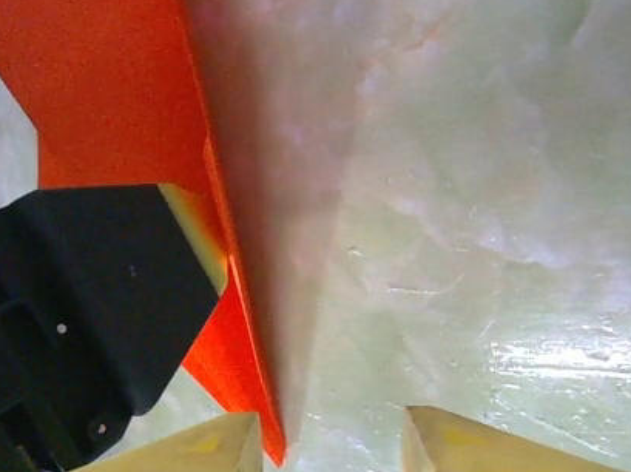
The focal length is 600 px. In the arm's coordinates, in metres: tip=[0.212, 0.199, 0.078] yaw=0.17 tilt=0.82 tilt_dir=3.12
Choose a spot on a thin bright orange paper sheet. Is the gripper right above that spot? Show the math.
Thin bright orange paper sheet: at (77, 16)
Going straight down, the gripper lands at: (540, 300)
Gap right in the image ≈ -0.169 m
Gap up in the image ≈ 0.067 m
Image right, in the arm's axes = (cos(yaw), sin(yaw)) = (cos(0.17), sin(0.17)) = (0.986, 0.169)
Image up, in the arm's axes = (-sin(yaw), cos(yaw)) = (-0.169, 0.986)
Move = gap right × image right + gap up × image up = -0.169 × (0.986, 0.169) + 0.067 × (-0.169, 0.986) = (-0.178, 0.038) m
New position = tip + move = (0.212, 0.199) + (-0.178, 0.038) = (0.034, 0.237) m
Length of the move = √((-0.178)² + 0.038²) = 0.182 m
Lined up (within 0.02 m)? 0.182 ≥ 0.02, so no
